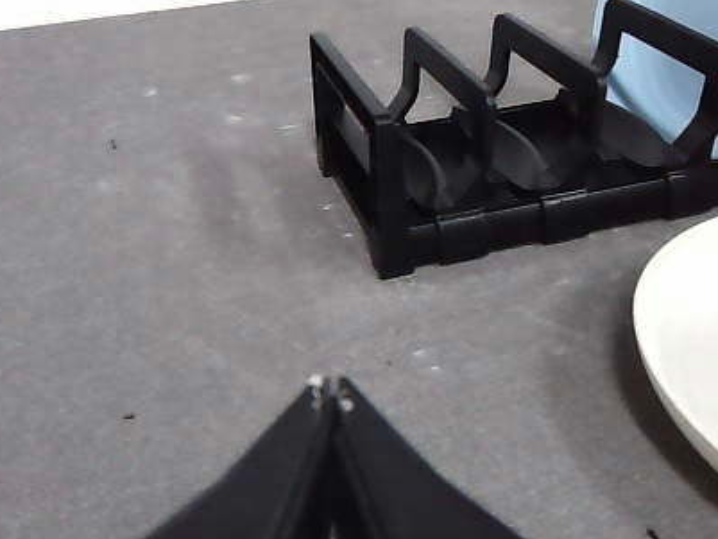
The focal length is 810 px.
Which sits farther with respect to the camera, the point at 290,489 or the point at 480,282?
the point at 480,282

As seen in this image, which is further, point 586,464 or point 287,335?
point 287,335

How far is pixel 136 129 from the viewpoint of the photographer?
0.517 metres

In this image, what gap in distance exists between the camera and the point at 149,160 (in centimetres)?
47.9

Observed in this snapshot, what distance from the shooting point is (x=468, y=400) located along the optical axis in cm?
30.5

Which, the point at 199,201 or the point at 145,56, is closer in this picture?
the point at 199,201

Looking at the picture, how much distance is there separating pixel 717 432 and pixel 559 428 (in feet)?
0.179

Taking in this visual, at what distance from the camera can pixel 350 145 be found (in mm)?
398

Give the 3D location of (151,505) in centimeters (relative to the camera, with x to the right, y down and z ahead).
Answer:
(-6.8, 7.8, 26.8)

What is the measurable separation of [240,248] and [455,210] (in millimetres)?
106

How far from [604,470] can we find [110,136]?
1.205 ft

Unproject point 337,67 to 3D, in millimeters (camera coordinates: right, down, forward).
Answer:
(-10, -95, 379)

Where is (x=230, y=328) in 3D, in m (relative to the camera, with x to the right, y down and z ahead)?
(-0.055, 0.025, 0.343)

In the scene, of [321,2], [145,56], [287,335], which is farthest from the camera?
[321,2]

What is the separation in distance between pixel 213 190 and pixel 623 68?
0.246 metres

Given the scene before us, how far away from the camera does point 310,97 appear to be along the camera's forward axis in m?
0.553

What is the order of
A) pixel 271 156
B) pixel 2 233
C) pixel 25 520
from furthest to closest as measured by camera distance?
pixel 271 156 > pixel 2 233 > pixel 25 520

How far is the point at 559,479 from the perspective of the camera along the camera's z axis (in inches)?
10.78

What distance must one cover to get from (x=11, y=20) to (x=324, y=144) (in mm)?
416

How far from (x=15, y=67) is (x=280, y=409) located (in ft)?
1.477

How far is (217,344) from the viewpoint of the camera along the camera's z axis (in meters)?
0.335

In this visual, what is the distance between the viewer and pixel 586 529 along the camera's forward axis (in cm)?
25.7

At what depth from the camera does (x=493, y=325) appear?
34.0 centimetres
